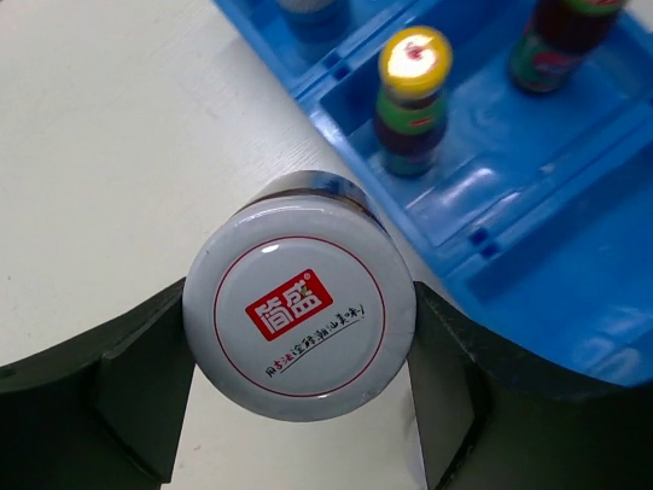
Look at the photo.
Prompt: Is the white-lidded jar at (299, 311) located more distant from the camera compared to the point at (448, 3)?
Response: no

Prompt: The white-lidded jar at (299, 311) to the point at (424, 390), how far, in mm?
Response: approx. 37 millimetres

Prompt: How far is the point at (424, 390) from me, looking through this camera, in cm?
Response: approx. 11.9 centimetres

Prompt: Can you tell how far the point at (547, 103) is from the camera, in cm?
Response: approx. 39.9 centimetres

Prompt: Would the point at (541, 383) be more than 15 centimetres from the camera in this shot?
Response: no

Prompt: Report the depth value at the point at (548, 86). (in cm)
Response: approx. 37.4 centimetres

